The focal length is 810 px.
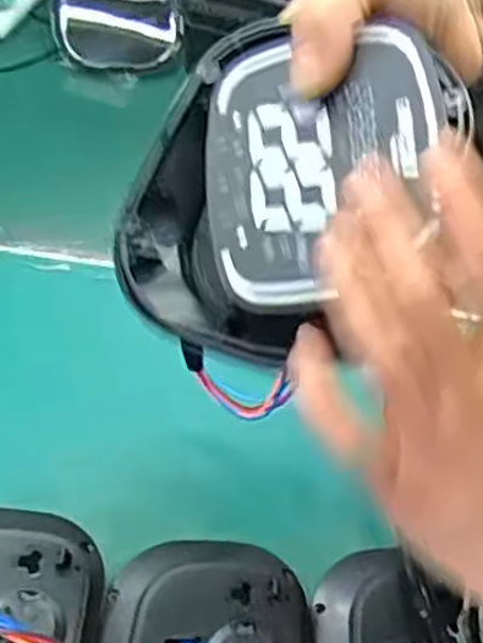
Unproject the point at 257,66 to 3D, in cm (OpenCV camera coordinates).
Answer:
(0.7, -9.8, 32.2)

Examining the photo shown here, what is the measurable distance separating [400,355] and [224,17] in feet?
1.72

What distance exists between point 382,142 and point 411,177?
1.8 centimetres

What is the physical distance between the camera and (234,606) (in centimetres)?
45.1

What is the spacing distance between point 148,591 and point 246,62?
286 millimetres

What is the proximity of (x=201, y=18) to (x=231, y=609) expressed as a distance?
475 mm

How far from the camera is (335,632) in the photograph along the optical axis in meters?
0.45

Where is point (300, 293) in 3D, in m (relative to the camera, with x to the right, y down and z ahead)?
(0.021, -0.009, 0.283)

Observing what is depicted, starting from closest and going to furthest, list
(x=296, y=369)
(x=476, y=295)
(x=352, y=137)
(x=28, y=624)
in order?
(x=476, y=295) < (x=296, y=369) < (x=352, y=137) < (x=28, y=624)

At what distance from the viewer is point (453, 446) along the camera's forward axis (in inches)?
9.77

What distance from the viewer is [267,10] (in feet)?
2.25

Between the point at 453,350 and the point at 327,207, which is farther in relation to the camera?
the point at 327,207

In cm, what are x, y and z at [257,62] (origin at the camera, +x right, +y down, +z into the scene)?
(0.7, -10.0, 32.2)

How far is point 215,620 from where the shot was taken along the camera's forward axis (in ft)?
1.48

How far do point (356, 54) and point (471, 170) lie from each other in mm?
76

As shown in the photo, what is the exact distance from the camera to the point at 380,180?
27.5 cm

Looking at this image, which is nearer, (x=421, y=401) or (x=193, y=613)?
(x=421, y=401)

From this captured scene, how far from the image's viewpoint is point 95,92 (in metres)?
0.73

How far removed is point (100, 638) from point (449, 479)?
272 millimetres

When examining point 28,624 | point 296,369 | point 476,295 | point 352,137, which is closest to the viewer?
point 476,295

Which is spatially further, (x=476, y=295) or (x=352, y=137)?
(x=352, y=137)

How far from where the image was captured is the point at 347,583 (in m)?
0.46

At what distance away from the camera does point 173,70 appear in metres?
0.72
